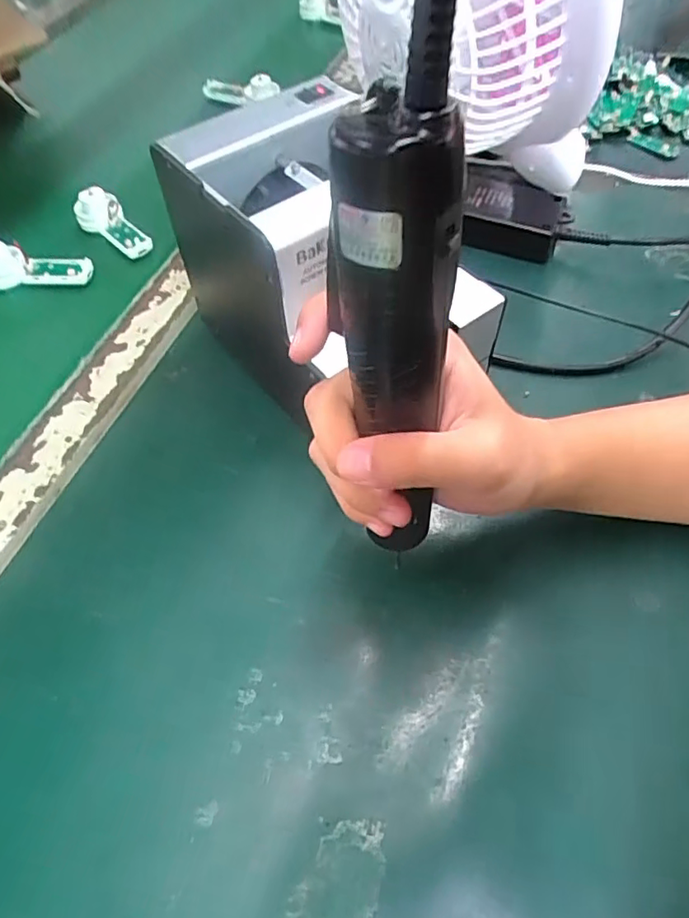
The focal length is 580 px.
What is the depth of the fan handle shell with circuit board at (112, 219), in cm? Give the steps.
Edge pixels: (76, 199), (153, 247)
Real size ≈ 8.0 cm
Apparent size = √((153 − 76)² + (247 − 199)²) = 91 px
Distance from the camera = focal length × real size / apparent size = 580 × 8.0 / 91 = 51.0 cm
